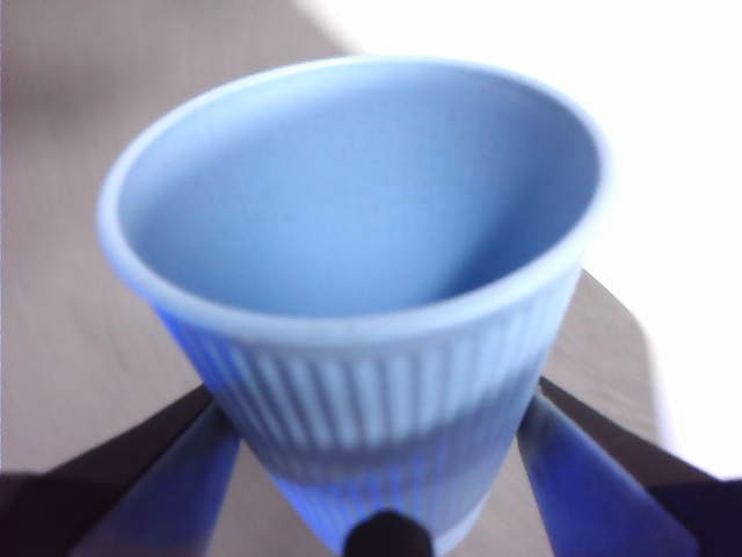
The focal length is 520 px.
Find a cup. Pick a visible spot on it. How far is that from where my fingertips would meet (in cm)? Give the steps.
Where the fingertips would meet: at (379, 377), depth ≈ 13.4 cm
Cup: at (361, 291), depth ≈ 14.2 cm
Forward = object depth − fingertip depth = 14.2 − 13.4 = 0.8 cm
Right of the fingertips ≈ -0.5 cm
Down from the fingertips ≈ -2.2 cm
Straight-line distance = √(forward² + right² + down²) = √(0.8² + (-0.5)² + (-2.2)²) = 2.4 cm
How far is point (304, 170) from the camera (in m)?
0.119
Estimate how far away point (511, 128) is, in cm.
10.3
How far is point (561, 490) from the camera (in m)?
0.105
